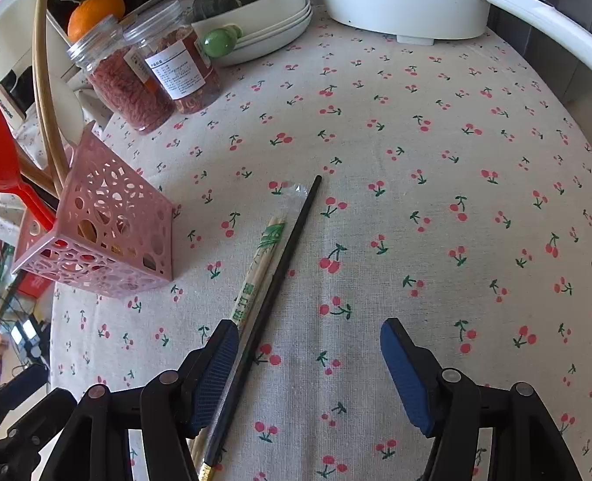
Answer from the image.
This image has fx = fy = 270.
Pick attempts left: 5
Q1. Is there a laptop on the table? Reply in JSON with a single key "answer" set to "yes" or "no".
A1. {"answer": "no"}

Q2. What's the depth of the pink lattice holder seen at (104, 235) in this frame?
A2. I'd say 0.118 meters.

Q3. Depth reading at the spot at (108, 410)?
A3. The spot at (108, 410) sits about 0.053 meters away.

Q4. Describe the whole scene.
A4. A table is covered with a pale cloth printed with small red cherries, and a black stick lies on it beside a paper-wrapped one with green markings. A pink container with holes stands on the left, with two jars, an orange and some white dishes behind it. Two gripper fingers with blue pads reach in from the bottom of the view.

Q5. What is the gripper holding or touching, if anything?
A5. The gripper is open and isn't holding anything.

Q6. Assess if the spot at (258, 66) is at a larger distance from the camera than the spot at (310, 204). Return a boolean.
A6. True

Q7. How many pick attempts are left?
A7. There are 5 pick attempts left.

